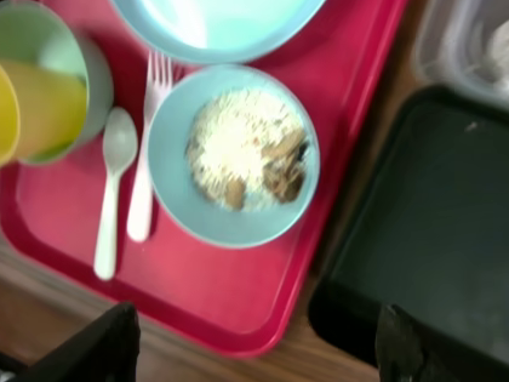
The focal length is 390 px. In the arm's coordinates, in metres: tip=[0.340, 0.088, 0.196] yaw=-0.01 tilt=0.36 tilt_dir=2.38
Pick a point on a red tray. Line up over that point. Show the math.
Red tray: pixel (216, 292)
Where the gripper would land: (330, 178)
Offset right in the image ≈ -0.093 m
Offset up in the image ≈ -0.107 m
Image right, in the arm's axes = (cos(yaw), sin(yaw)) = (cos(-0.01), sin(-0.01)) = (1.000, -0.010)
Image up, in the arm's axes = (-sin(yaw), cos(yaw)) = (0.010, 1.000)
Move = offset right × image right + offset up × image up = -0.093 × (1.000, -0.010) + (-0.107) × (0.010, 1.000) = (-0.094, -0.106) m
New position = tip + move = (0.340, 0.088) + (-0.094, -0.106) = (0.246, -0.018) m
Length of the move = √((-0.094)² + (-0.106)²) = 0.142 m
Lined up already (within 0.02 m)? 0.142 ≥ 0.02, so no
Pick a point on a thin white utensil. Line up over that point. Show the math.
Thin white utensil: pixel (119, 143)
Where the gripper would land: (330, 178)
Offset right in the image ≈ -0.172 m
Offset up in the image ≈ 0.018 m
Image right, in the arm's axes = (cos(yaw), sin(yaw)) = (cos(-0.01), sin(-0.01)) = (1.000, -0.010)
Image up, in the arm's axes = (-sin(yaw), cos(yaw)) = (0.010, 1.000)
Move = offset right × image right + offset up × image up = -0.172 × (1.000, -0.010) + 0.018 × (0.010, 1.000) = (-0.172, 0.020) m
New position = tip + move = (0.340, 0.088) + (-0.172, 0.020) = (0.168, 0.108) m
Length of the move = √((-0.172)² + 0.020²) = 0.173 m
Lined up already (within 0.02 m)? 0.173 ≥ 0.02, so no
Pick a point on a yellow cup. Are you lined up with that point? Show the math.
Yellow cup: pixel (40, 97)
Where the gripper would land: (330, 178)
Offset right in the image ≈ -0.192 m
Offset up in the image ≈ 0.055 m
Image right, in the arm's axes = (cos(yaw), sin(yaw)) = (cos(-0.01), sin(-0.01)) = (1.000, -0.010)
Image up, in the arm's axes = (-sin(yaw), cos(yaw)) = (0.010, 1.000)
Move = offset right × image right + offset up × image up = -0.192 × (1.000, -0.010) + 0.055 × (0.010, 1.000) = (-0.191, 0.057) m
New position = tip + move = (0.340, 0.088) + (-0.191, 0.057) = (0.149, 0.145) m
Length of the move = √((-0.191)² + 0.057²) = 0.199 m
Lined up (within 0.02 m)? 0.199 ≥ 0.02, so no
